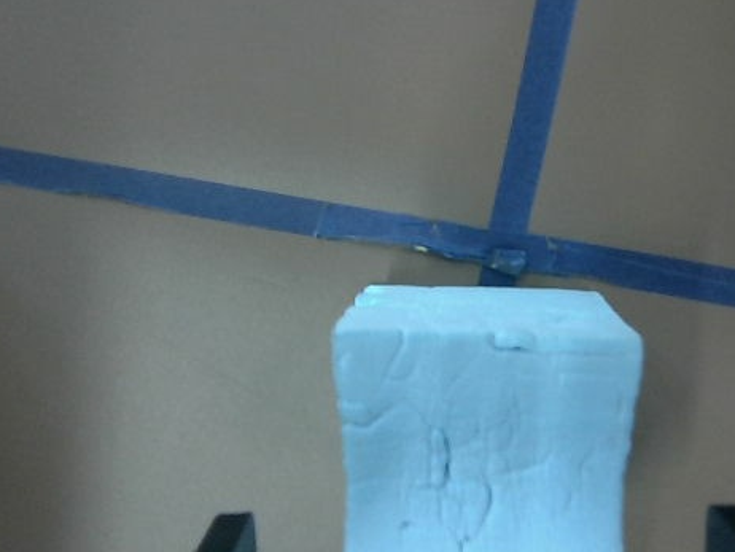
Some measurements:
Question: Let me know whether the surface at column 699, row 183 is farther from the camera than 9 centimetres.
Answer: yes

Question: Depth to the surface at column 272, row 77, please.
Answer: 19.3 centimetres

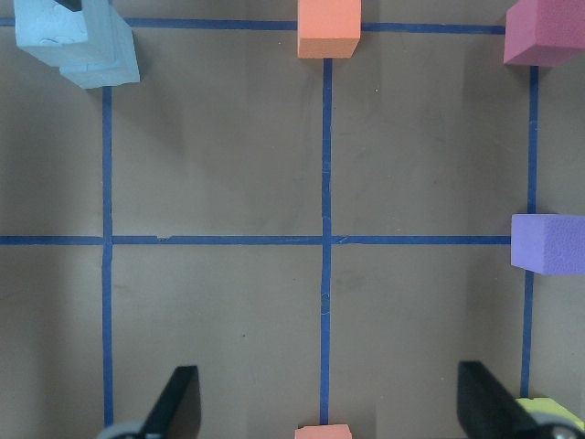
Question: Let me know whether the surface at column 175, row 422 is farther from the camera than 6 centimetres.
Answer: yes

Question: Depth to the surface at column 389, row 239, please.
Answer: 48.3 centimetres

